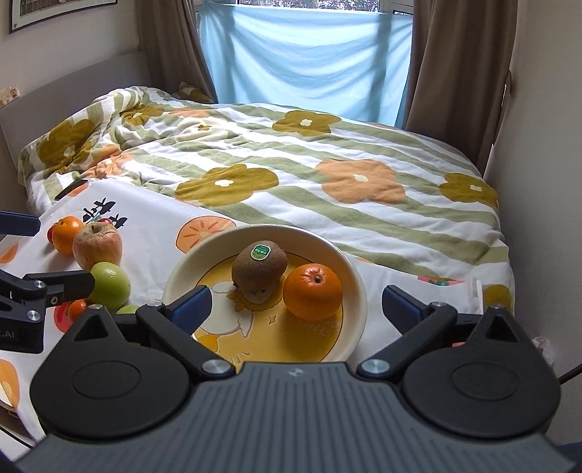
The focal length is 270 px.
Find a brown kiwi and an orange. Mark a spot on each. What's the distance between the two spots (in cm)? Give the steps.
Brown kiwi: at (259, 266), depth ≈ 26.7 cm
Orange: at (313, 291), depth ≈ 23.8 cm
Offset in the image plane ≈ 5.5 cm
Depth offset = 26.7 − 23.8 = 2.9 cm
Distance = √(offset in the image plane² + depth offset²) = √(5.5² + 2.9²) = 6.2 cm
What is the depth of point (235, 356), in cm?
22.5
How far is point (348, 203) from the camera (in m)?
0.721
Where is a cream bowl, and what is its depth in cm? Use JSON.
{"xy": [358, 287], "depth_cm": 25.7}
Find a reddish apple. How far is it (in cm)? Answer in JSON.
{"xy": [97, 245], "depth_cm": 25.7}
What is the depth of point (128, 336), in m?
0.075
